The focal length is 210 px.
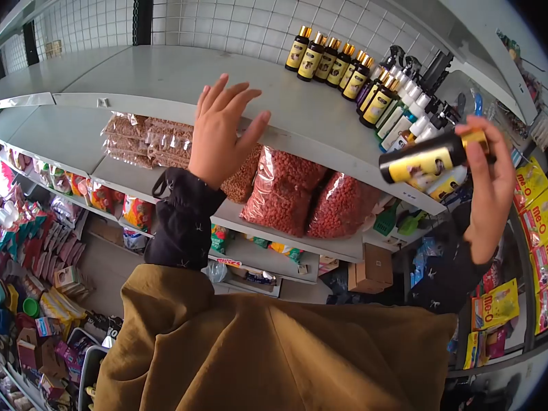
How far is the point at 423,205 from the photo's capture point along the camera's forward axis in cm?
34.2

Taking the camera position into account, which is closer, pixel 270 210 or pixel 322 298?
pixel 270 210

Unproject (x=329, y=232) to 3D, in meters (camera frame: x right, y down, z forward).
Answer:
(0.144, 0.069, 0.538)

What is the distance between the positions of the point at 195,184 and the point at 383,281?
1.370 m

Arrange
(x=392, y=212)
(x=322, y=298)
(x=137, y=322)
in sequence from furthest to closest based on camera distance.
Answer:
1. (x=322, y=298)
2. (x=392, y=212)
3. (x=137, y=322)

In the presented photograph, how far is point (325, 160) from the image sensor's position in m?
0.307

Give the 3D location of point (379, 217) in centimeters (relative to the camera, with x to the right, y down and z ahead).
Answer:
(50.6, 5.4, 92.1)

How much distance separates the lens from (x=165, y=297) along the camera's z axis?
9.28 inches

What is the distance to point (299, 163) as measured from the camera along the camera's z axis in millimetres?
460

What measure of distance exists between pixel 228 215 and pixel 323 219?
23.9 cm

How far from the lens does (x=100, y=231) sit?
3.308ft

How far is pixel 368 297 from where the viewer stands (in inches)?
48.71

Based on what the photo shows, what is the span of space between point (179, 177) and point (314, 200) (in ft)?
1.171

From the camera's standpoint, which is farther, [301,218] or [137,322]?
[301,218]

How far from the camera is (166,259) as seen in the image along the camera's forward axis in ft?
0.816

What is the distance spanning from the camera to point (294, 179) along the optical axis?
469 mm

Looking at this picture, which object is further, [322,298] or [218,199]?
[322,298]

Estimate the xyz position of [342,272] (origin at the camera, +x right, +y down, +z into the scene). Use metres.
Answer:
(0.477, 0.457, 1.349)

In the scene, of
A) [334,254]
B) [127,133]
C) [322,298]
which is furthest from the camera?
[322,298]

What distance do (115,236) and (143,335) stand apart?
1244 millimetres

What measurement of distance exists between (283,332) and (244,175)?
385 mm

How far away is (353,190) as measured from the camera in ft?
1.567

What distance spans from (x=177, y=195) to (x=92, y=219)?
1.287 meters
